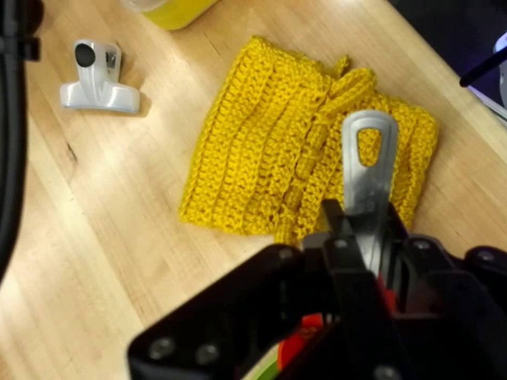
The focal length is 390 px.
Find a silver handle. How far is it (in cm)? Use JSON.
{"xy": [370, 182], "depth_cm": 15.7}
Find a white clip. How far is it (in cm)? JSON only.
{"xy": [99, 87], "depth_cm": 38.2}
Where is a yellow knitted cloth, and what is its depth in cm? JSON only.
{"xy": [264, 153], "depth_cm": 31.2}
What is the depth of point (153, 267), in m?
0.373
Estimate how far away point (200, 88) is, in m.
0.384
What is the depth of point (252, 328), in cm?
10.4
